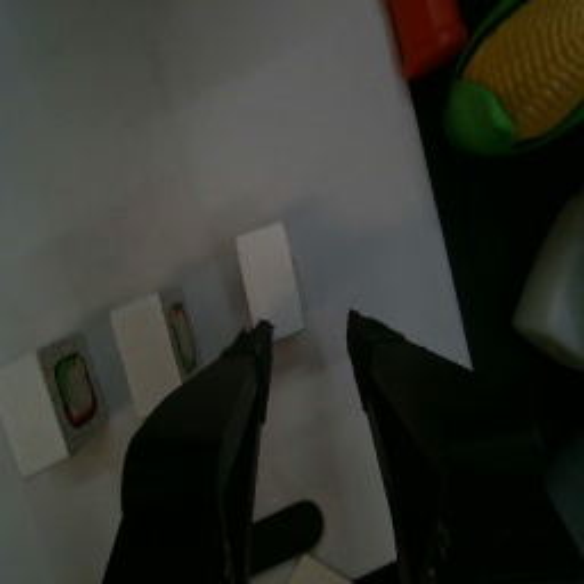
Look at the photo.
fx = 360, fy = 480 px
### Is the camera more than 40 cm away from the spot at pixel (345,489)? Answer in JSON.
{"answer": false}

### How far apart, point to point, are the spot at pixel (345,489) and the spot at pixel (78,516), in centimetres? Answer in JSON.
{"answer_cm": 13.9}

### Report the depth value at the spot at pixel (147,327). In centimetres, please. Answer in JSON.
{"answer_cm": 14.8}

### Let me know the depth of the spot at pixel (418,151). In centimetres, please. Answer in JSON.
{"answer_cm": 18.4}

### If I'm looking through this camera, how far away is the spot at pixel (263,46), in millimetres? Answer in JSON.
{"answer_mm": 181}

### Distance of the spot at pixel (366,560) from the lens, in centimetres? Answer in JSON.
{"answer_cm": 19.0}

